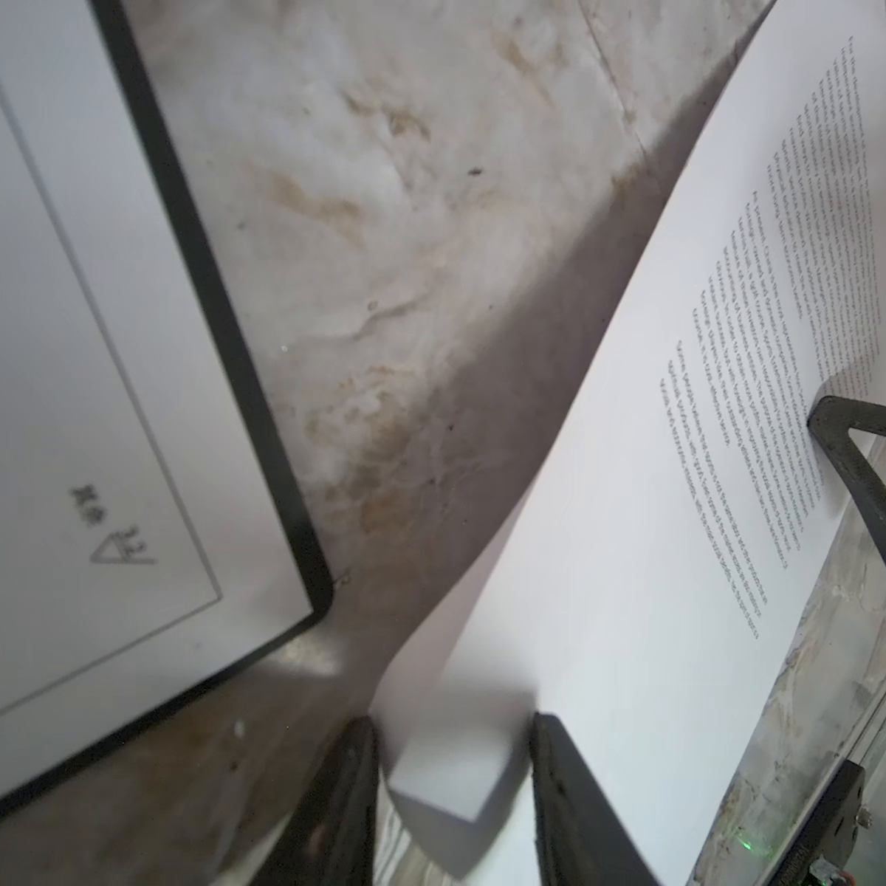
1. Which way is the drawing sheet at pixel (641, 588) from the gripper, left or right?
Going by the photo, right.
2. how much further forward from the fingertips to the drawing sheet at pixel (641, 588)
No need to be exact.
Roughly 5 cm ahead of the tips.
